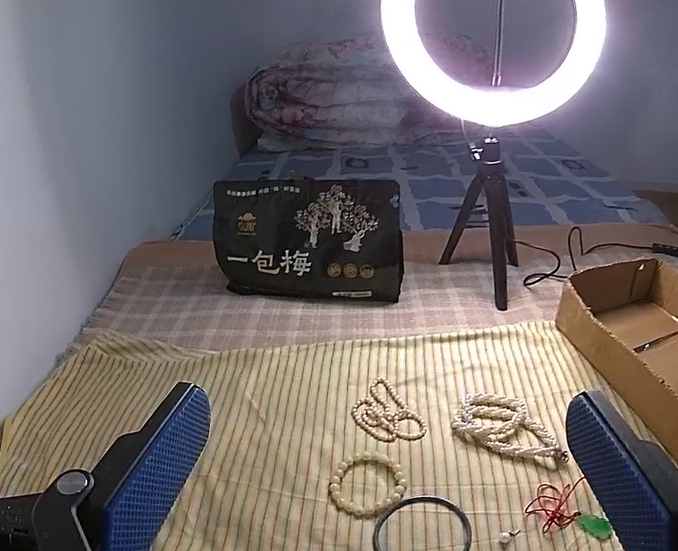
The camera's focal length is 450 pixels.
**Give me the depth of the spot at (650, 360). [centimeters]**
Maybe 39 centimeters.

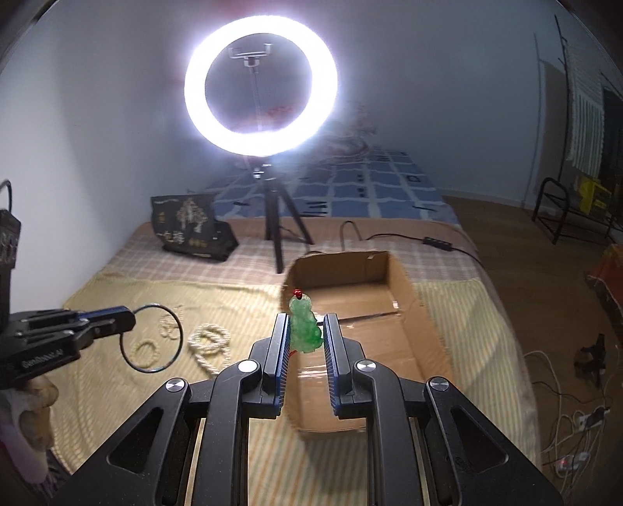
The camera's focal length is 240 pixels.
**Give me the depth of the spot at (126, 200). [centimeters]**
Maybe 59 centimeters.

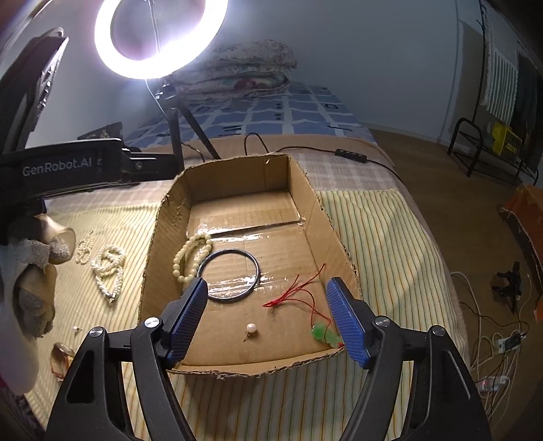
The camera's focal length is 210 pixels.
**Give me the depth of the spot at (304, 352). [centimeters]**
Maybe 16 centimeters.

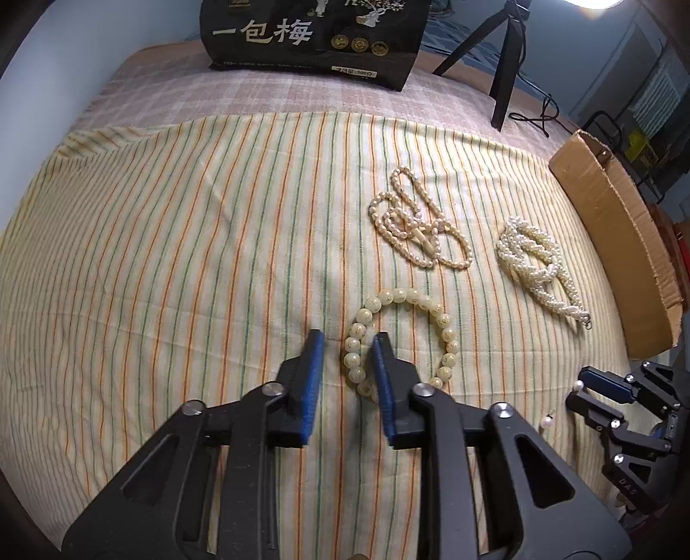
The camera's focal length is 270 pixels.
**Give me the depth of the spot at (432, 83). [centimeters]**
Maybe 26 centimeters.

